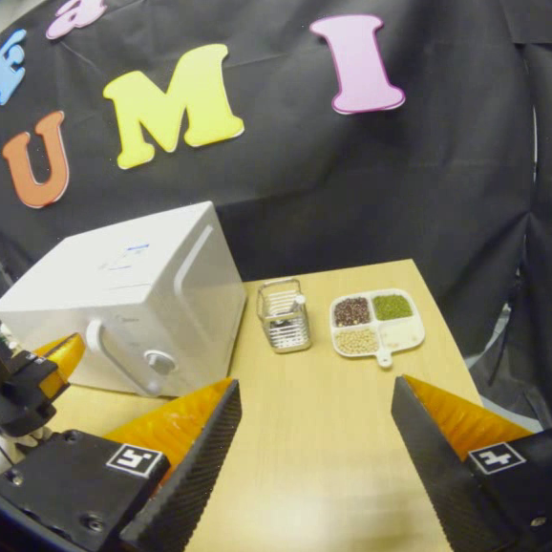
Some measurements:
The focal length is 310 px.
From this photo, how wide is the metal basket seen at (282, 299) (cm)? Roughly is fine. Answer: 8 centimeters.
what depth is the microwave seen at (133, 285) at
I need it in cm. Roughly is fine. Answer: 33 centimeters.
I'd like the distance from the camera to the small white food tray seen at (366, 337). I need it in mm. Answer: 513 millimeters.
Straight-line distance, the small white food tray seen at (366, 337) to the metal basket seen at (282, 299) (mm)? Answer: 169 millimeters.
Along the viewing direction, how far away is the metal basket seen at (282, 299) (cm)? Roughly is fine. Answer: 55 centimeters.
